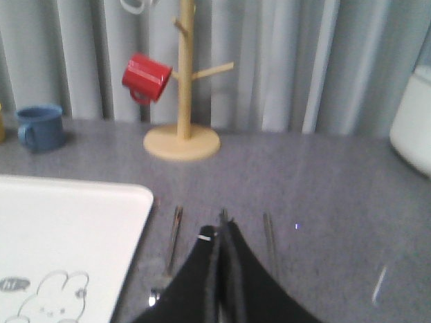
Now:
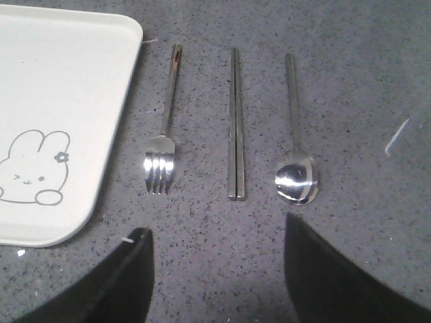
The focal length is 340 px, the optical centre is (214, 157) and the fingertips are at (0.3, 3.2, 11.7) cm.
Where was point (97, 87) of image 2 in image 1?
[115, 238]
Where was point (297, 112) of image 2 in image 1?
[274, 256]
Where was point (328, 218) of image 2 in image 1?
out of view
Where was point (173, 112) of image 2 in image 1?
[174, 257]
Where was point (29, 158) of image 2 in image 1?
[54, 294]
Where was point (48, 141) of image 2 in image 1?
[70, 280]
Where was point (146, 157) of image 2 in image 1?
[150, 293]
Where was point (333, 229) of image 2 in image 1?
out of view
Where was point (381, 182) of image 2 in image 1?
[348, 313]
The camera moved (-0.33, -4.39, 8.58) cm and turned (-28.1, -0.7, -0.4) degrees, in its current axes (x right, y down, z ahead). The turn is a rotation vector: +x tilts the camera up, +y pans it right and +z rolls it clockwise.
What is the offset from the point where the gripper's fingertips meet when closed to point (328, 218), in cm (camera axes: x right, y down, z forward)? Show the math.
Same point in image 1: out of view, so can't triangulate
Estimated depth ≈ 27.1 cm
Right of the camera = (x − centre x) × depth / focal length = (328 − 214) × 27.1 / 340 = 9.1 cm
Down from the camera = (y − centre y) × depth / focal length = (218 − 157) × 27.1 / 340 = 4.9 cm
From the fingertips = (right, down, depth) − fingertips = (9.1, 4.9, 27.1) − (0.3, 3.2, 11.7) = (8.8, 1.7, 15.4) cm
Is that point where the fingertips would close? no
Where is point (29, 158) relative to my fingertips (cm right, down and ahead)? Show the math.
Same point in image 1: (54, 294)
Lens distortion: small
With the camera's turn undone = (54, 294) rotated by (28.1, 0.7, 0.4) degrees = (69, 119)
Disparity in x = 69 − 29 = 40 px
Pixels from centre = 69 − 214 = -145 px
Depth = (focal length × move right − pixels from centre × move ahead) / disparity = (340 × (-0.33) − (-145) × 8.58) / 40 = (-112.2 − (-1244.1)) / 40 = 1131.9 / 40 = 28.3 cm
Right of the camera = (x − centre x) × depth / focal length = (29 − 214) × 28.3 / 340 = -15.4 cm
Down from the camera = (y − centre y) × depth / focal length = (158 − 157) × 28.3 / 340 = 0.1 cm
From the fingertips = (right, down, depth) − fingertips = (-15.4, 0.1, 28.3) − (0.3, 3.2, 11.7) = (-15.7, -3.1, 16.6) cm
Is that point where the fingertips would close? no
